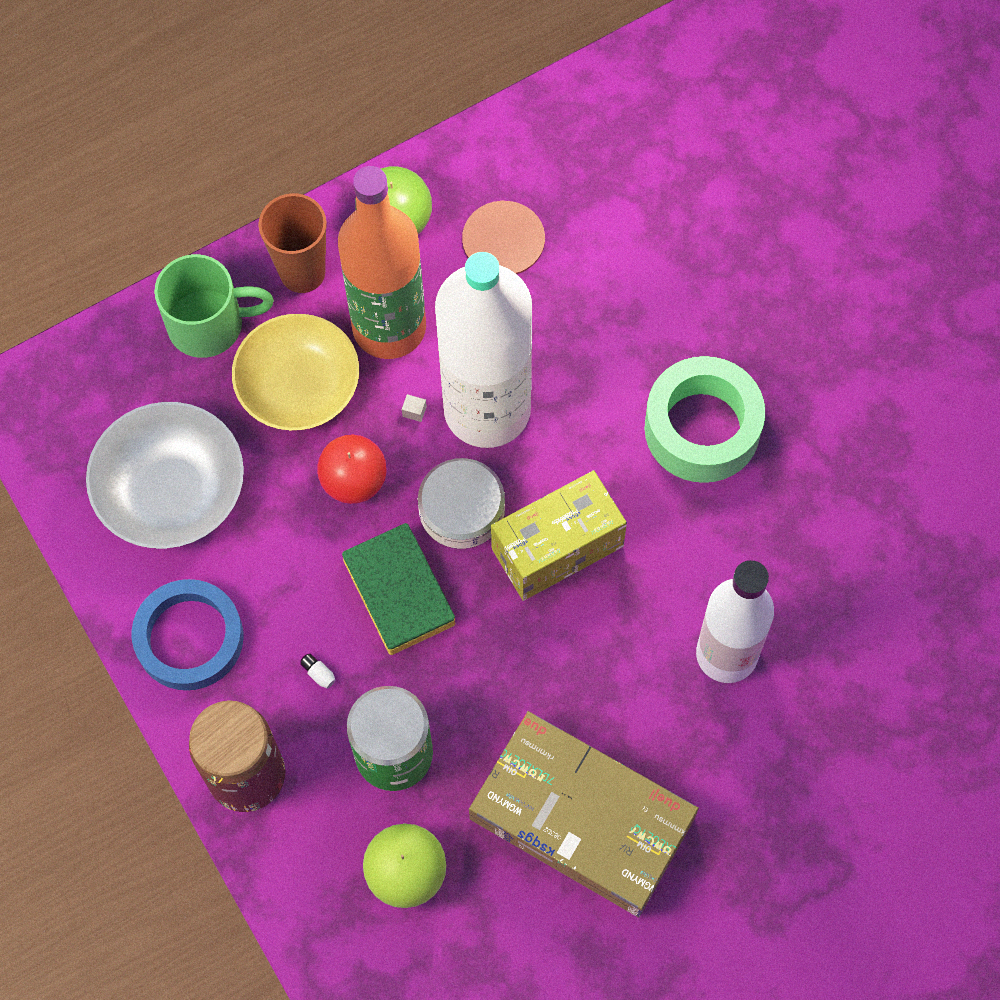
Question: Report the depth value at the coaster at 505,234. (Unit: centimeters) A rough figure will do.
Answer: 223 centimetres.

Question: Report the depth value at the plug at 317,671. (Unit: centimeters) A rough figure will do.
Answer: 205 centimetres.

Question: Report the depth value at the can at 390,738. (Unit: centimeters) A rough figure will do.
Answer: 194 centimetres.

